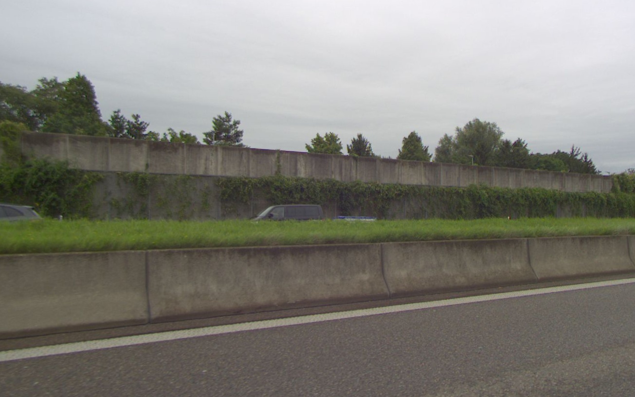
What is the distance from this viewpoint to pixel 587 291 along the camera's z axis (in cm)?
787

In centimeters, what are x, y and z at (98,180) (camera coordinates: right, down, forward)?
(-1454, -113, 3225)

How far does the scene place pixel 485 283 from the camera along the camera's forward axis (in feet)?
27.4

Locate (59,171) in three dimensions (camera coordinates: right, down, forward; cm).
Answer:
(-1610, -158, 3039)

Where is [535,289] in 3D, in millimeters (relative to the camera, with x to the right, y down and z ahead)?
(3649, 1467, 7898)

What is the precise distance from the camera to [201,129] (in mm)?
53187

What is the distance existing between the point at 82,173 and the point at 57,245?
28534mm

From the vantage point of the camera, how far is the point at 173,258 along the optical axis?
599 cm

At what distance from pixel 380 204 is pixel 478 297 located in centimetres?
3575

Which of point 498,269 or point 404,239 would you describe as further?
point 498,269

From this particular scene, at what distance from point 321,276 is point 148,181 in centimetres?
2919

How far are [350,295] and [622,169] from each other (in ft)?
225

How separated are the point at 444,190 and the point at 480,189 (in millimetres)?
4441

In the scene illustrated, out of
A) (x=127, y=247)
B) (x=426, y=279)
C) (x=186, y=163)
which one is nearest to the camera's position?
(x=127, y=247)

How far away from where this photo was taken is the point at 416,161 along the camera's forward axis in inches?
1805

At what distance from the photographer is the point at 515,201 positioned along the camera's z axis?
5156cm

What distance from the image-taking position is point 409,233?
8.02 meters

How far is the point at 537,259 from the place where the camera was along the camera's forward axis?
30.6ft

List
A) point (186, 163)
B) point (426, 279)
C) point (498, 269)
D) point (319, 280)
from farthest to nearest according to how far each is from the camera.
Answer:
point (186, 163), point (498, 269), point (426, 279), point (319, 280)

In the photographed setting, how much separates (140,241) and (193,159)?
30.5m

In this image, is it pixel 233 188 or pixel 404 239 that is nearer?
pixel 404 239

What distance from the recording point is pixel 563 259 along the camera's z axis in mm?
9710

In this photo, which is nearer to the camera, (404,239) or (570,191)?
(404,239)
